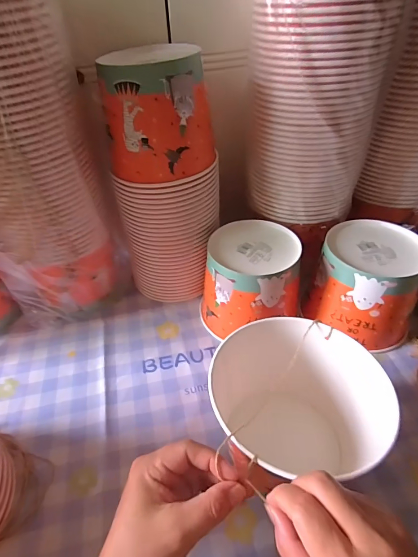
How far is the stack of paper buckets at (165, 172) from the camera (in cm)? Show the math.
Endpoints: (147, 45), (183, 300)
Real span: about 39.3 cm
Span in the image = sqrt((183 - 147)^2 + (300 - 45)^2) = 258 px
Focal length: about 330 px
Depth = focal length * real span / span in the image = 330 * 39.3 / 258 = 50.3 cm
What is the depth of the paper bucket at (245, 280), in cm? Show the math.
Endpoints: (223, 225), (223, 339)
Real span: about 17.8 cm
Span in the image = 339 - 225 = 114 px
Depth = focal length * real span / span in the image = 330 * 17.8 / 114 = 51.5 cm
